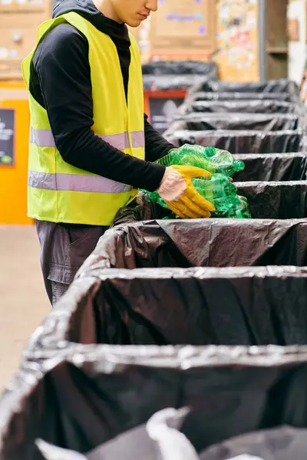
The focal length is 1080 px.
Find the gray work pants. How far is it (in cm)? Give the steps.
Position in the image: (64, 253)
Edges: (49, 299), (76, 225)
Size in the image = √((76 - 49)² + (299 - 225)²) = 79 px
True size ≈ 26.0 cm
Distance = focal length × true size / size in the image = 1080 × 26.0 / 79 = 355.4 cm
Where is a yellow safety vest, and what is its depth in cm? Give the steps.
Position in the image: (110, 126)
Edges: (67, 221), (108, 37)
Size in the image = √((108 - 67)² + (221 - 37)²) = 189 px
True size ≈ 61.1 cm
Distance = focal length × true size / size in the image = 1080 × 61.1 / 189 = 349.1 cm
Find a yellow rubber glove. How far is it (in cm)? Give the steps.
Position in the image: (184, 192)
Edges: (168, 167), (200, 217)
Size in the image = √((200 - 168)² + (217 - 167)²) = 59 px
True size ≈ 18.6 cm
Distance = focal length × true size / size in the image = 1080 × 18.6 / 59 = 340.5 cm
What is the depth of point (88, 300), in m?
2.70
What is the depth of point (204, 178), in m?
3.55
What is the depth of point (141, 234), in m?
3.25
